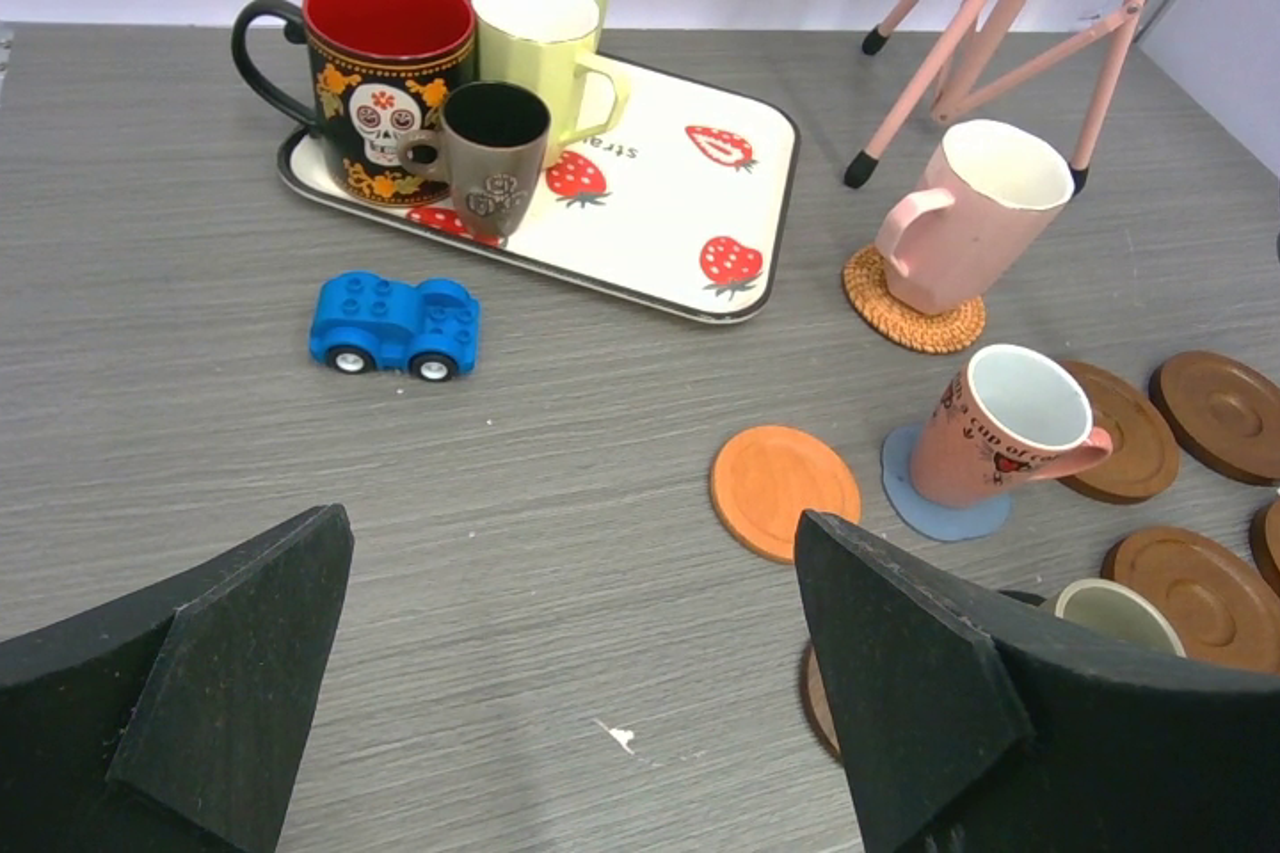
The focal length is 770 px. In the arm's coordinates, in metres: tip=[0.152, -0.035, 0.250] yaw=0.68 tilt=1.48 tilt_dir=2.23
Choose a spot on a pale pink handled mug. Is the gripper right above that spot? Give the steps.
Pale pink handled mug: at (959, 230)
Going straight down, the gripper lands at: (498, 772)
Gap right in the image ≈ 0.261 m
Gap up in the image ≈ 0.298 m
Image right, in the arm's axes = (cos(yaw), sin(yaw)) = (cos(0.68), sin(0.68)) = (0.778, 0.629)
Image up, in the arm's axes = (-sin(yaw), cos(yaw)) = (-0.629, 0.778)
Move = gap right × image right + gap up × image up = 0.261 × (0.778, 0.629) + 0.298 × (-0.629, 0.778) = (0.016, 0.396) m
Goal = tip + move = (0.152, -0.035) + (0.016, 0.396) = (0.168, 0.361) m
Length of the move = √(0.016² + 0.396²) = 0.396 m
Lined up (within 0.02 m)? 0.396 ≥ 0.02, so no
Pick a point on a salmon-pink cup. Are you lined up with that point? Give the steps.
Salmon-pink cup: at (1010, 434)
Going straight down, the gripper lands at: (498, 772)
Gap right in the image ≈ 0.244 m
Gap up in the image ≈ 0.146 m
Image right, in the arm's axes = (cos(yaw), sin(yaw)) = (cos(0.68), sin(0.68)) = (0.778, 0.629)
Image up, in the arm's axes = (-sin(yaw), cos(yaw)) = (-0.629, 0.778)
Move = gap right × image right + gap up × image up = 0.244 × (0.778, 0.629) + 0.146 × (-0.629, 0.778) = (0.098, 0.267) m
Goal = tip + move = (0.152, -0.035) + (0.098, 0.267) = (0.250, 0.232) m
Length of the move = √(0.098² + 0.267²) = 0.284 m
Lined up (within 0.02 m)? 0.284 ≥ 0.02, so no
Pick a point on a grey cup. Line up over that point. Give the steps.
Grey cup: at (488, 169)
Going straight down, the gripper lands at: (498, 772)
Gap right in the image ≈ -0.030 m
Gap up in the image ≈ 0.324 m
Image right, in the arm's axes = (cos(yaw), sin(yaw)) = (cos(0.68), sin(0.68)) = (0.778, 0.629)
Image up, in the arm's axes = (-sin(yaw), cos(yaw)) = (-0.629, 0.778)
Move = gap right × image right + gap up × image up = -0.030 × (0.778, 0.629) + 0.324 × (-0.629, 0.778) = (-0.227, 0.233) m
Goal = tip + move = (0.152, -0.035) + (-0.227, 0.233) = (-0.075, 0.198) m
Length of the move = √((-0.227)² + 0.233²) = 0.325 m
Lined up to begin with (within 0.02 m)? 0.325 ≥ 0.02, so no
